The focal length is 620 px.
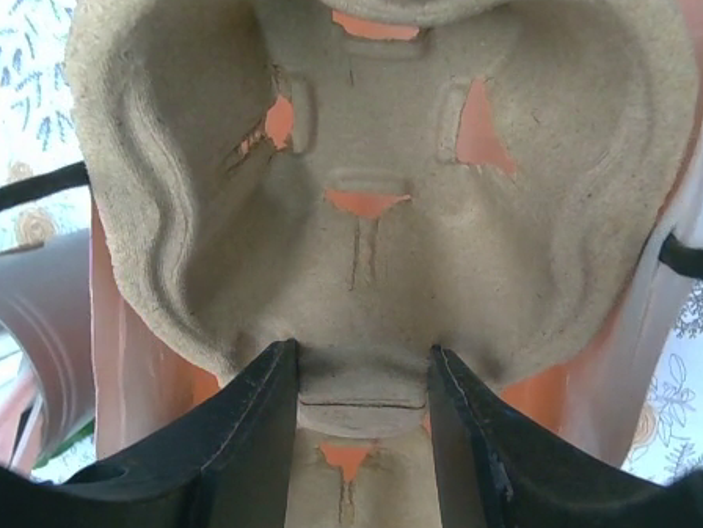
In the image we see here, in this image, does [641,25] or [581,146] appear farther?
[581,146]

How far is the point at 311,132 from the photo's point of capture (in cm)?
14.2

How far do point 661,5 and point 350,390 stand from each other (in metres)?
0.101

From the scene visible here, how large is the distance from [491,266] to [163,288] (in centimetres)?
7.3

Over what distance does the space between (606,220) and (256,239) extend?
0.076 metres

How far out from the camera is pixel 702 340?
14.13 inches

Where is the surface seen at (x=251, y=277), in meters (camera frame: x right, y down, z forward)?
(-0.023, 0.003, 0.145)

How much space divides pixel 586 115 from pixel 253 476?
0.083 meters

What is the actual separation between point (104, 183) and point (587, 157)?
87mm

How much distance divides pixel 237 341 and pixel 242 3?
7.2 centimetres

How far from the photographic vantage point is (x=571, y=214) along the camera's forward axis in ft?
0.383

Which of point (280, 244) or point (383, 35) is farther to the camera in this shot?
point (280, 244)

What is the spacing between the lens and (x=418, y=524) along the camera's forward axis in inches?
7.41

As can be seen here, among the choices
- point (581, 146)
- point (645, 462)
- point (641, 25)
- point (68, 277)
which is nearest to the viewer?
point (641, 25)

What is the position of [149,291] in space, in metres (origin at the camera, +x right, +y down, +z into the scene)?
(-0.041, 0.006, 0.125)

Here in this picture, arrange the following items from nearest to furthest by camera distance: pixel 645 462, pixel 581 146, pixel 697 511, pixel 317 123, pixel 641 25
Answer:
1. pixel 697 511
2. pixel 641 25
3. pixel 581 146
4. pixel 317 123
5. pixel 645 462

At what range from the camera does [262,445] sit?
0.096 meters

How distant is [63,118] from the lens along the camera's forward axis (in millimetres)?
423

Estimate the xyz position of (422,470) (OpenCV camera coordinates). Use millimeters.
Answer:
(22, 63, 185)

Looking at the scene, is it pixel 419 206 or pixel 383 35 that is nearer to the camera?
pixel 383 35

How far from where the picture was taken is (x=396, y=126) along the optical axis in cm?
14.0

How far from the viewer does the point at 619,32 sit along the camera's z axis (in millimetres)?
93

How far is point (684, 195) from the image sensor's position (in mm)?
108
